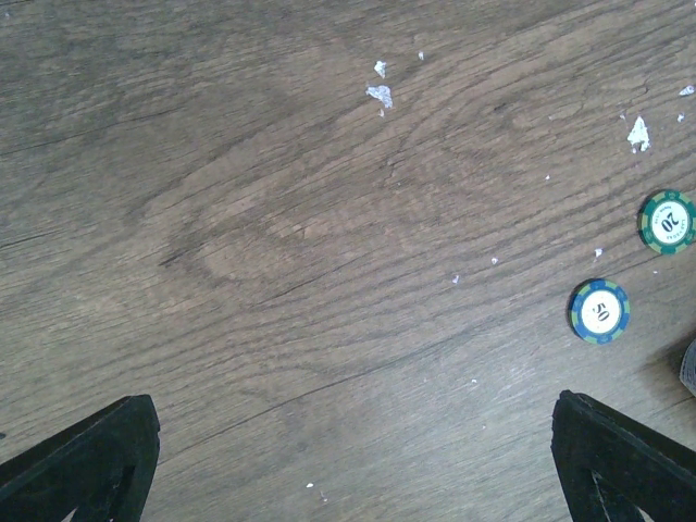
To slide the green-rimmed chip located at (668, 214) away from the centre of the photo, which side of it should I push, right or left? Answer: left
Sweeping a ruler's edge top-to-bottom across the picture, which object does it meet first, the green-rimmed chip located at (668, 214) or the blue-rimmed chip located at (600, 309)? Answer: the green-rimmed chip
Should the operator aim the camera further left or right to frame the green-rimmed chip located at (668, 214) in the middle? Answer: right
